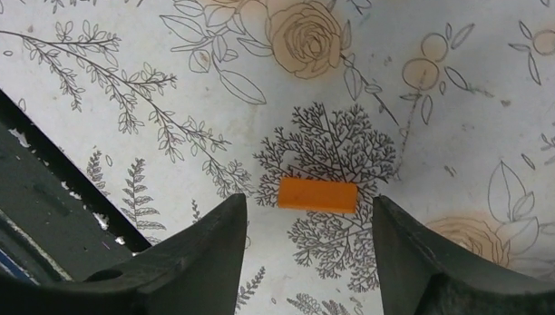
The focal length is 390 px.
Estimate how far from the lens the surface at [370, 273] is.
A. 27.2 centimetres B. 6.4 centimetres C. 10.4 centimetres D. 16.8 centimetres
D. 16.8 centimetres
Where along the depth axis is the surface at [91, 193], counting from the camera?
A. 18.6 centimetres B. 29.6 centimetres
A. 18.6 centimetres
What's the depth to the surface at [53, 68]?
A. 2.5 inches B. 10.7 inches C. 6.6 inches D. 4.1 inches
C. 6.6 inches
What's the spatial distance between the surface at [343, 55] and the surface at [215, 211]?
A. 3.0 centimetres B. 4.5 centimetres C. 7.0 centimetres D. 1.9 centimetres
C. 7.0 centimetres
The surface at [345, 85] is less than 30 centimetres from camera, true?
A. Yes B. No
A. Yes
